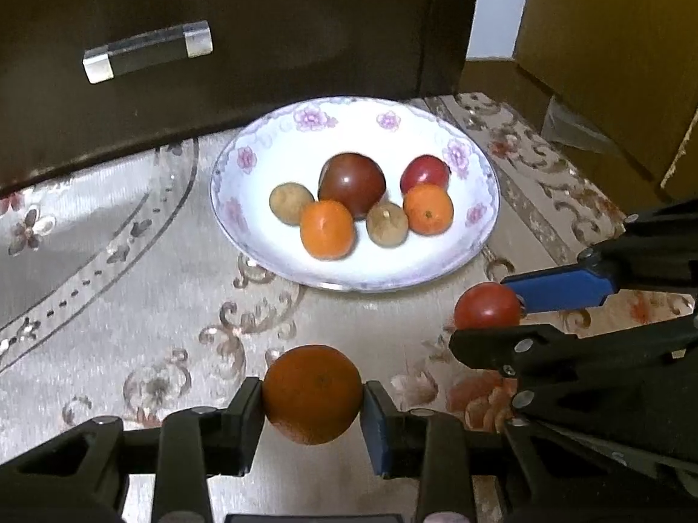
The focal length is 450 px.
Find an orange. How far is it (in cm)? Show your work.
Position in the image: (310, 387)
Opposite edges: (277, 428), (348, 358)
Size in the image = √((348 − 277)² + (428 − 358)²) = 100 px
Actual size ≈ 3.3 cm
Depth = focal length × actual size / size in the image = 450 × 3.3 / 100 = 14.8 cm
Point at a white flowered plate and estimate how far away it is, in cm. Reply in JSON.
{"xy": [290, 144], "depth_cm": 32.1}
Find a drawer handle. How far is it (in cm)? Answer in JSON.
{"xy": [186, 41], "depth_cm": 26.4}
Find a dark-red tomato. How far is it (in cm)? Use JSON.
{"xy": [488, 305], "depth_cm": 17.0}
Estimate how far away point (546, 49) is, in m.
0.72
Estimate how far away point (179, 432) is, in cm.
9.1
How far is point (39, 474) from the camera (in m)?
0.07
